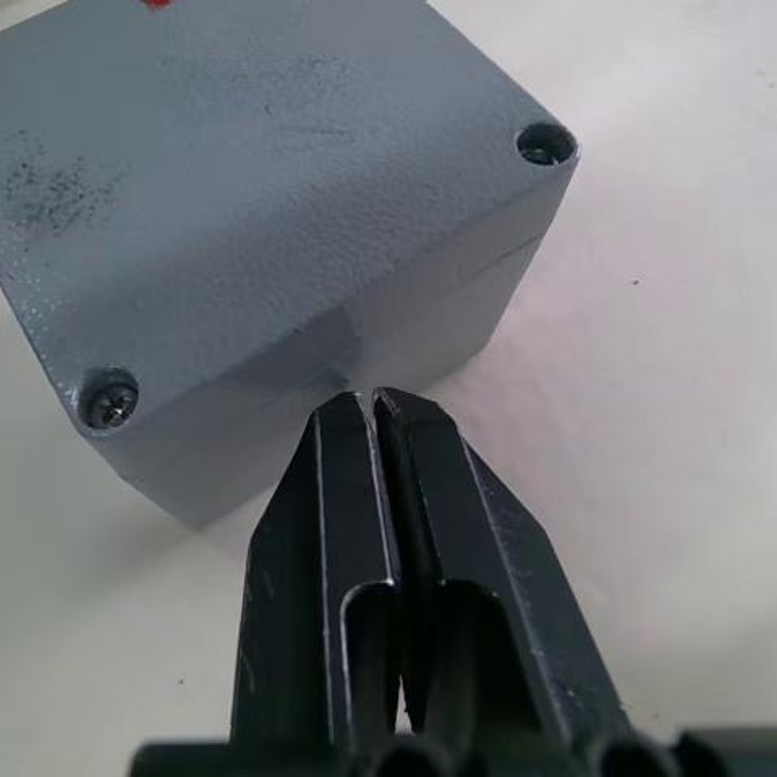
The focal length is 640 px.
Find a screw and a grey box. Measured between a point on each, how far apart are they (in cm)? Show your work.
Screw: at (112, 403), depth ≈ 7.3 cm
Grey box: at (242, 209), depth ≈ 8.1 cm
Difference across the image ≈ 2.8 cm
Depth difference = 8.1 - 7.3 = 0.8 cm
Straight-line distance = sqrt(difference across the image^2 + depth difference^2) = sqrt(2.8^2 + 0.8^2) = 2.9 cm
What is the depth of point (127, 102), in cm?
9.0
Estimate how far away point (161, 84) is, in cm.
9.1
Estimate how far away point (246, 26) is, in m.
0.094
